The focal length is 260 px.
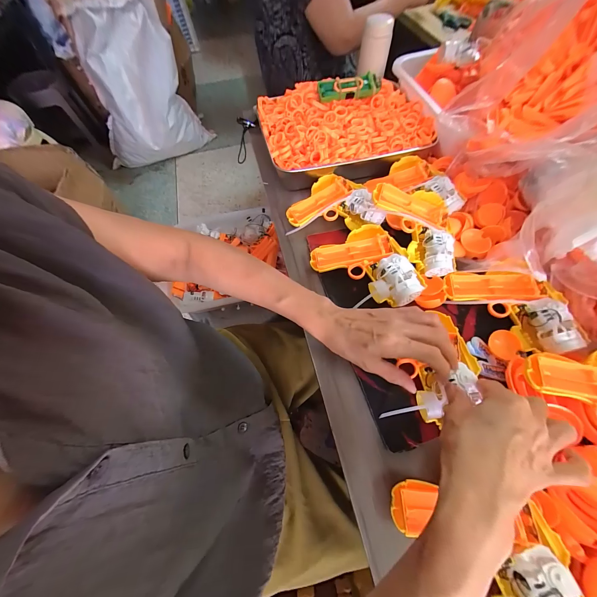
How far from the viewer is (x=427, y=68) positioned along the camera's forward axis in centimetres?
50.6

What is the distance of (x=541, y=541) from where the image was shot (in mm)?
222

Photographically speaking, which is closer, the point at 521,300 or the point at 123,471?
the point at 123,471

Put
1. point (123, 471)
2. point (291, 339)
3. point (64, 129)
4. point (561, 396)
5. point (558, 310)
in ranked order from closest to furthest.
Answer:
1. point (123, 471)
2. point (561, 396)
3. point (558, 310)
4. point (291, 339)
5. point (64, 129)

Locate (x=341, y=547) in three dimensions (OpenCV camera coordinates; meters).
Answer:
(0.063, 0.360, 0.371)

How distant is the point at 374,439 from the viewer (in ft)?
0.962

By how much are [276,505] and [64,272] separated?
0.329m

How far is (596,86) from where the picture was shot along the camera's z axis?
0.940 ft

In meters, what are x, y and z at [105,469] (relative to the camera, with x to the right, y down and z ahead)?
(-0.125, 0.111, 0.166)

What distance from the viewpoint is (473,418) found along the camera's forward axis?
202mm

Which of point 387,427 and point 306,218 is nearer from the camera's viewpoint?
point 387,427

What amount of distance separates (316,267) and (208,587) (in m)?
0.348

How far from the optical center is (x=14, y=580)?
0.123 metres

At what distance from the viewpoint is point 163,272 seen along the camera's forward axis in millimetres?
291

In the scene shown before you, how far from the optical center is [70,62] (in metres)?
1.213

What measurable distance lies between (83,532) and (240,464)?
17.4cm

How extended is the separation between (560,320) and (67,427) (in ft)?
1.577

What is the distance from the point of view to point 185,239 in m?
0.303

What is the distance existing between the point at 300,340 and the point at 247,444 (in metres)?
0.225

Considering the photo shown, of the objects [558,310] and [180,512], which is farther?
[558,310]

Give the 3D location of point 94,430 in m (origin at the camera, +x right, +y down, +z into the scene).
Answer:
(-0.136, 0.088, 0.171)

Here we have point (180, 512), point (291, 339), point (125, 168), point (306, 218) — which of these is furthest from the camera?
point (125, 168)

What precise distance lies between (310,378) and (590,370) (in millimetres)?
377
